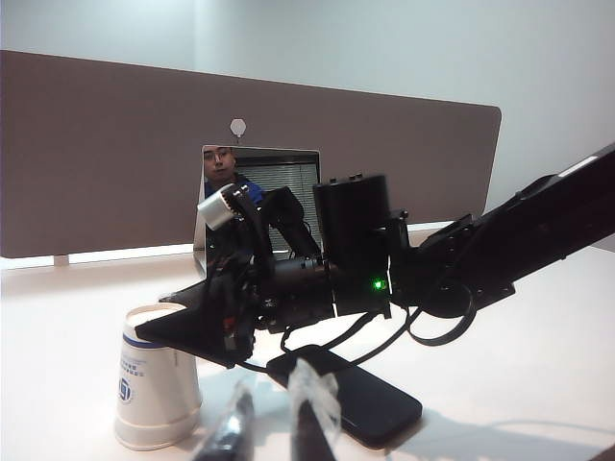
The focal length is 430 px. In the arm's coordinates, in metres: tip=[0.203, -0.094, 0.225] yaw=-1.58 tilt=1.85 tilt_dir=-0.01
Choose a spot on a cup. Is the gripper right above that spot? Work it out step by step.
Cup: at (159, 396)
Where the gripper would land: below the picture
Offset right in the picture ≈ -0.115 m
Offset up in the picture ≈ 0.235 m
Picture right, in the arm's axes = (cos(yaw), sin(yaw)) = (cos(-1.58), sin(-1.58)) = (-0.009, -1.000)
Picture up, in the arm's axes = (-sin(yaw), cos(yaw)) = (1.000, -0.009)
Move = offset right × picture right + offset up × picture up = -0.115 × (-0.009, -1.000) + 0.235 × (1.000, -0.009) = (0.236, 0.113) m
Target = tip + move = (0.203, -0.094) + (0.236, 0.113) = (0.439, 0.019) m
Length of the move = √(0.236² + 0.113²) = 0.262 m
Lined up (within 0.02 m)? 0.262 ≥ 0.02, so no
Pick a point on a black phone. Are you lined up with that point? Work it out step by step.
Black phone: at (379, 412)
Where the gripper would land: below the picture
Offset right in the picture ≈ 0.072 m
Offset up in the picture ≈ 0.281 m
Picture right, in the arm's axes = (cos(yaw), sin(yaw)) = (cos(-1.58), sin(-1.58)) = (-0.009, -1.000)
Picture up, in the arm's axes = (-sin(yaw), cos(yaw)) = (1.000, -0.009)
Move = offset right × picture right + offset up × picture up = 0.072 × (-0.009, -1.000) + 0.281 × (1.000, -0.009) = (0.280, -0.075) m
Target = tip + move = (0.203, -0.094) + (0.280, -0.075) = (0.483, -0.169) m
Length of the move = √(0.280² + (-0.075)²) = 0.290 m
Lined up (within 0.02 m)? 0.290 ≥ 0.02, so no
